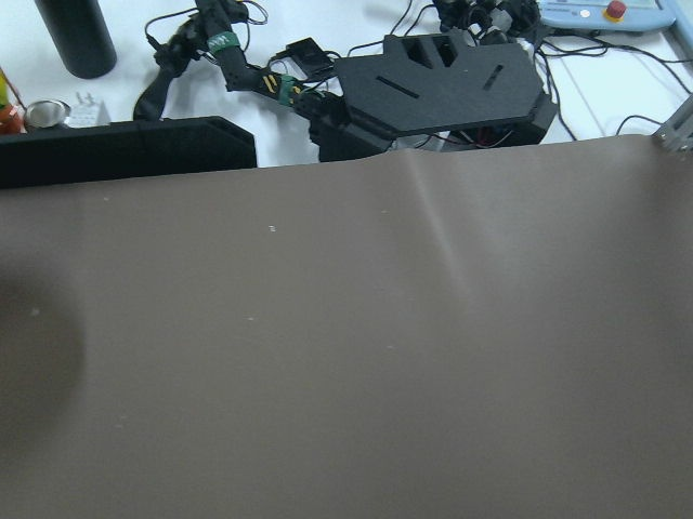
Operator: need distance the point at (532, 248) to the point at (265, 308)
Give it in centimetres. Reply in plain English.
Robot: The point at (532, 248) and the point at (265, 308) are 27.4 cm apart.
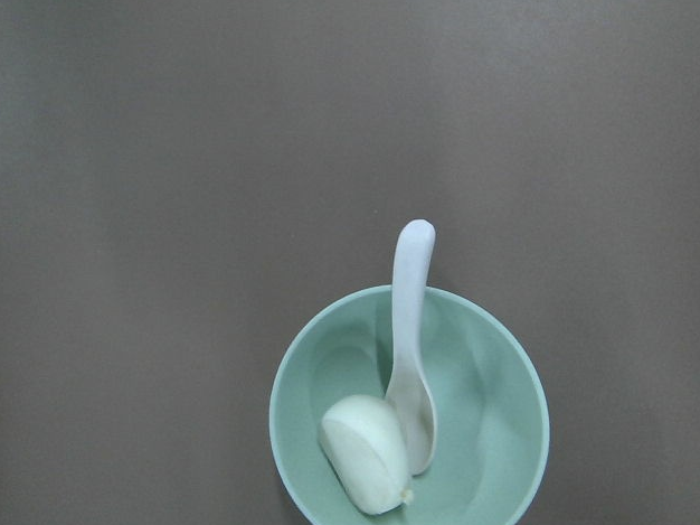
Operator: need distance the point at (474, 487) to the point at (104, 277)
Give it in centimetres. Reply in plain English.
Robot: The point at (474, 487) and the point at (104, 277) are 26.1 cm apart.
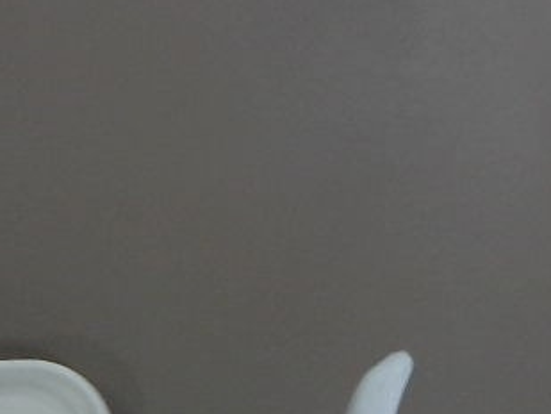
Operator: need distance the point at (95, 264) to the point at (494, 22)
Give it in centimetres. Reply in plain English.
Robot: The point at (95, 264) and the point at (494, 22) are 22.8 cm apart.
